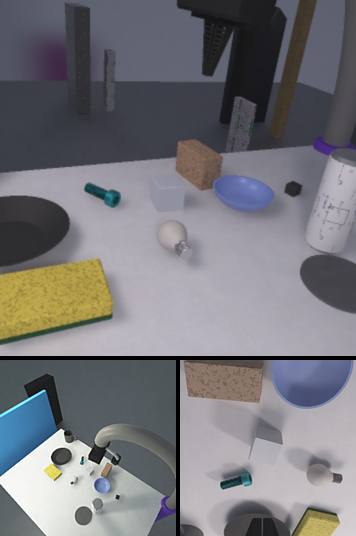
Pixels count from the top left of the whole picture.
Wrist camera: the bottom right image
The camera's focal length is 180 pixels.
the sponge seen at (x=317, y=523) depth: 355 mm
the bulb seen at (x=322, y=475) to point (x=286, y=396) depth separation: 48 mm
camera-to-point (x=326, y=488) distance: 341 mm
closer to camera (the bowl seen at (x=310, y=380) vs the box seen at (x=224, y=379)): the box
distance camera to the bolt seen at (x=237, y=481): 312 mm
